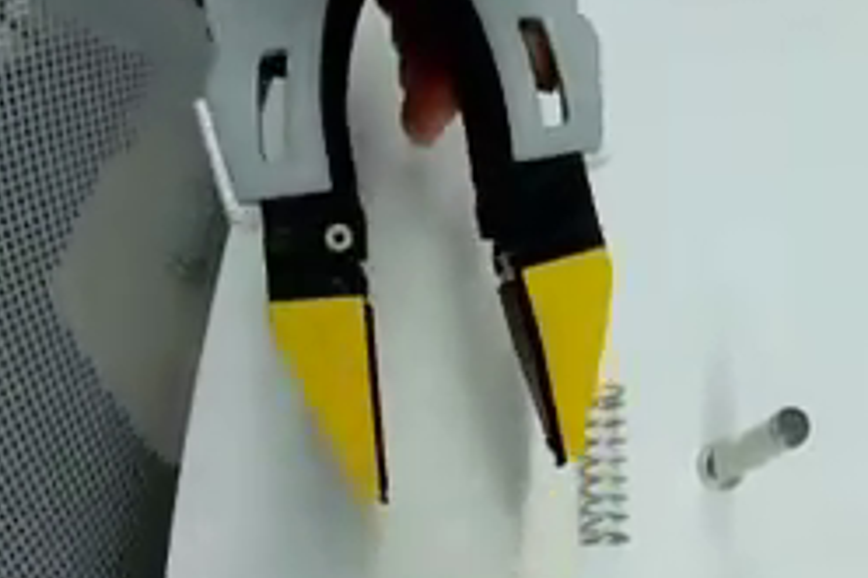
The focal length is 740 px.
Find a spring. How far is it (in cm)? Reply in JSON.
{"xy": [603, 474], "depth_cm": 24.0}
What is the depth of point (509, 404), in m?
0.249
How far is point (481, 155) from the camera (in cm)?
16.7
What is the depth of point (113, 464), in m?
0.248
